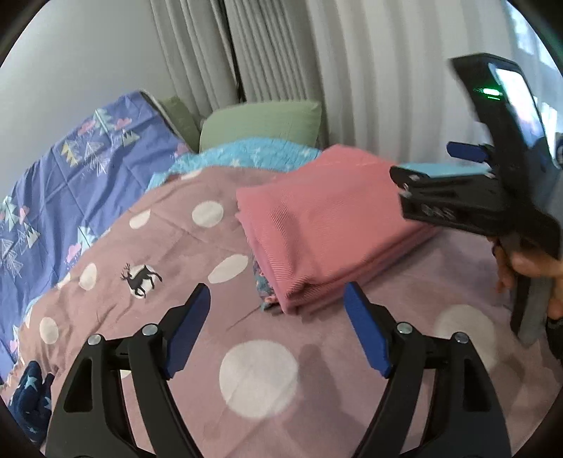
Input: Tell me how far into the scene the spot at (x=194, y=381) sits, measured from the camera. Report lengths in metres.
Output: 0.151 m.
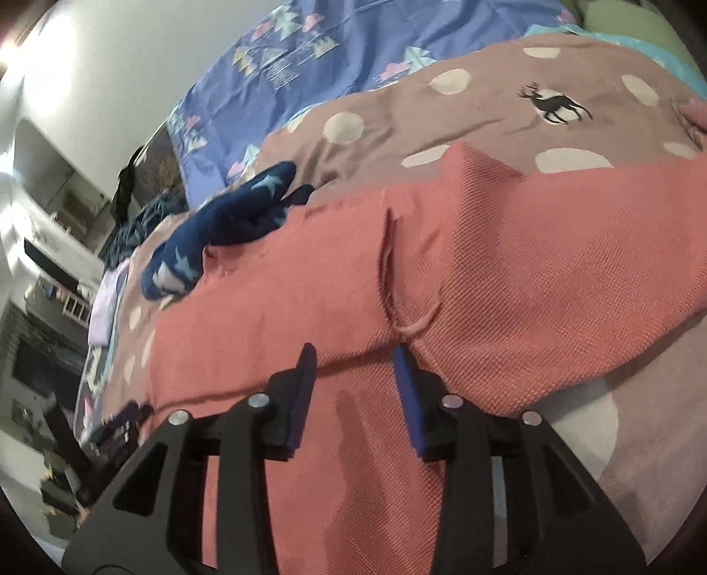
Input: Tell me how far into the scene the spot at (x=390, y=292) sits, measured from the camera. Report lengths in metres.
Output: 0.145 m.
